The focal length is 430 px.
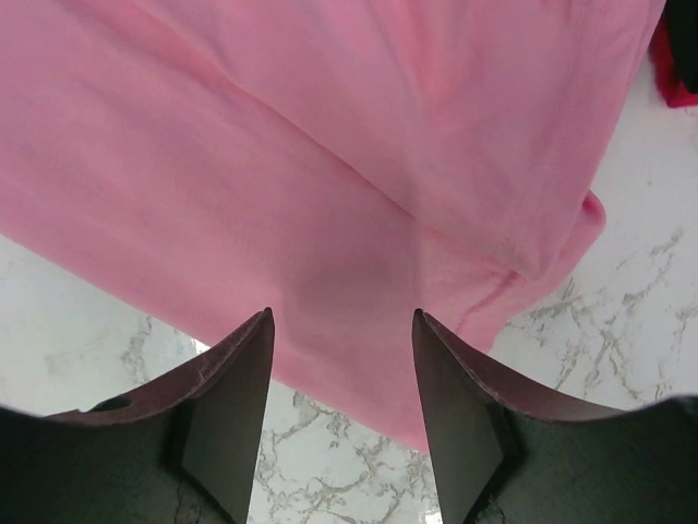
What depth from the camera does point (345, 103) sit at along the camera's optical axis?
0.172 metres

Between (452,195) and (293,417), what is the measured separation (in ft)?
0.390

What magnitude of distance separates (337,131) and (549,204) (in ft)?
0.302

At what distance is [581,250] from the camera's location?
0.600 ft

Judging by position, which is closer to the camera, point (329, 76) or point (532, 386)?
point (532, 386)

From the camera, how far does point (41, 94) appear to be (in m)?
0.168

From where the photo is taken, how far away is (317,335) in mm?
181

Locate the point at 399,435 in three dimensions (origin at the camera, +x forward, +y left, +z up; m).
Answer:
(0.193, -0.024, -0.078)

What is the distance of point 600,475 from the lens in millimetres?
45

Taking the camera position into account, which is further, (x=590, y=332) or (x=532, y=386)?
(x=590, y=332)

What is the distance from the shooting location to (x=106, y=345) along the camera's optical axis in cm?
18.4

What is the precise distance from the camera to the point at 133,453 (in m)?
0.053

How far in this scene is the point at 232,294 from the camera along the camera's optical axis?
0.180 metres

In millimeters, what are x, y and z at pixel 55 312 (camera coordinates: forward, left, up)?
(182, 126, -21)

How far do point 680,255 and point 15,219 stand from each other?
0.937 ft

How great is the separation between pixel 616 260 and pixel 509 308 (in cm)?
5.3

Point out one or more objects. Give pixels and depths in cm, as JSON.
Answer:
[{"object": "pink cloth", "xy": [360, 186], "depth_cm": 17.9}]
